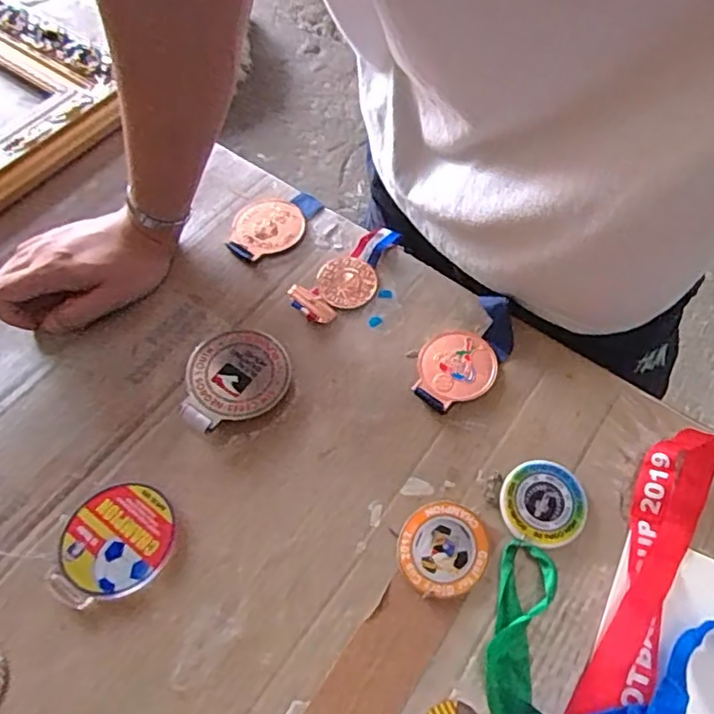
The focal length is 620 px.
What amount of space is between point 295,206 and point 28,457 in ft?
0.95

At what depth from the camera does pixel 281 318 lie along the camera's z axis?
53.7 cm

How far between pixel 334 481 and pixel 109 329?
0.22 metres

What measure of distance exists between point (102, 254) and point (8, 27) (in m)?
0.36

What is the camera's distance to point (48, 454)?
0.49 metres

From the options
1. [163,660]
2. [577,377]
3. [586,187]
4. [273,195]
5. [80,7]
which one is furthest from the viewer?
[80,7]

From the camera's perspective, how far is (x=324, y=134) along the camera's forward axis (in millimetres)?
1702

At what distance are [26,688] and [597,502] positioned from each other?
378 mm

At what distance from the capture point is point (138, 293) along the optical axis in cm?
54.6

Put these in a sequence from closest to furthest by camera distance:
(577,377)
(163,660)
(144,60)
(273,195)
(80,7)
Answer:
(144,60) < (163,660) < (577,377) < (273,195) < (80,7)

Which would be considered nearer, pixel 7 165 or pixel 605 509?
pixel 605 509

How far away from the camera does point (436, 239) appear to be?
530 mm

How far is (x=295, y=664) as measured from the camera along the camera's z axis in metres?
0.41

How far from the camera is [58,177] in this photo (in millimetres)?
625

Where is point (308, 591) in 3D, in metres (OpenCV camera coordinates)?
(-0.025, 0.154, 0.435)

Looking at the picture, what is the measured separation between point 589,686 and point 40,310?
19.12 inches

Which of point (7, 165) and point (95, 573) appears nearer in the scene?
point (95, 573)

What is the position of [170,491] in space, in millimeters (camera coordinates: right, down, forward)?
(-125, 93, 478)

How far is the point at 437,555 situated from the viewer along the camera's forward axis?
42.9cm

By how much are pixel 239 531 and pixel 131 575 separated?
7.0 centimetres

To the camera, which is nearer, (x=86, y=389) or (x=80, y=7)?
(x=86, y=389)

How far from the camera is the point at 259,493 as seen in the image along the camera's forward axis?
1.542ft

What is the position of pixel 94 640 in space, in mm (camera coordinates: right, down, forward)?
(-156, 174, 435)
